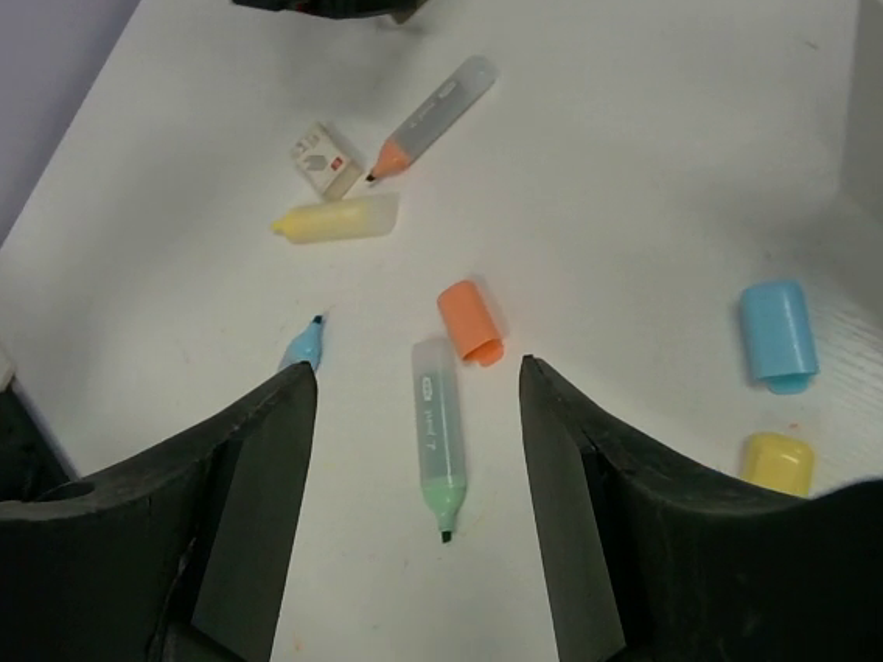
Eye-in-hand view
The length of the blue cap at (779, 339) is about 1.8 inches.
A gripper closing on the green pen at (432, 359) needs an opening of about 0.9 inches.
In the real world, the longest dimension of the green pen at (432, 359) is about 4.1 inches.
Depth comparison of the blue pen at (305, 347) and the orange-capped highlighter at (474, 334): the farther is the blue pen.
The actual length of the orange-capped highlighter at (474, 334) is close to 1.8 inches.
